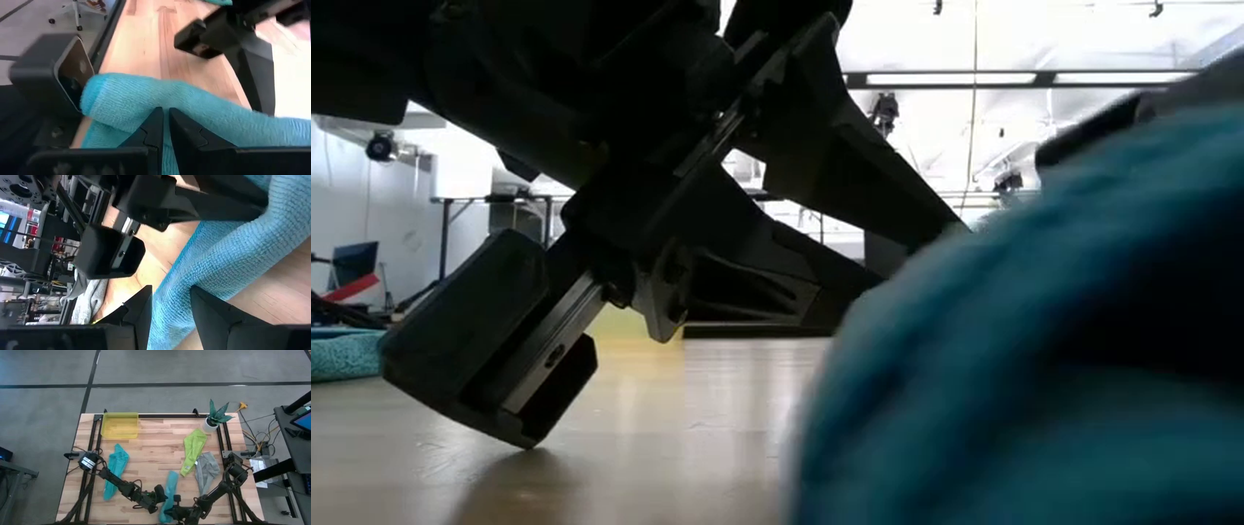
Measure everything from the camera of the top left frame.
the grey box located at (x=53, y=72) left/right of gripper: Left.
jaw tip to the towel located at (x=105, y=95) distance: 46 mm.
